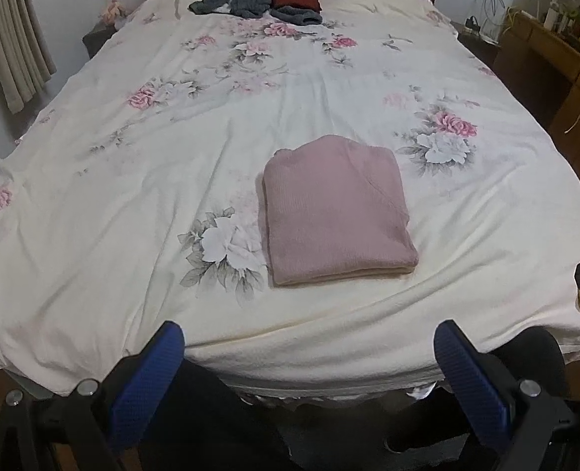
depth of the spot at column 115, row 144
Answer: The depth is 0.607 metres.
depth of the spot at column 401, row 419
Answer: The depth is 0.668 metres.
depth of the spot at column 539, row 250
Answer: The depth is 0.461 metres.
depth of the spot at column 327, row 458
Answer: The depth is 0.661 metres.
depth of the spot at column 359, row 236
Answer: The depth is 0.445 metres.
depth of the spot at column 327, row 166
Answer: The depth is 0.500 metres.
